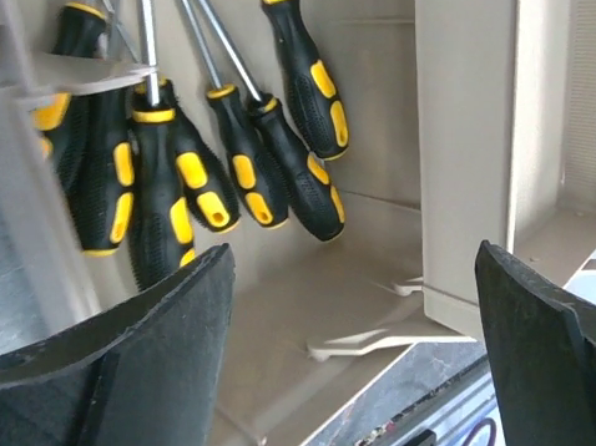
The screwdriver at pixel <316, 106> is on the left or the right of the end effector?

Left.

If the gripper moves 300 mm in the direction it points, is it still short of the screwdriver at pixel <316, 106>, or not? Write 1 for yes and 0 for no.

0

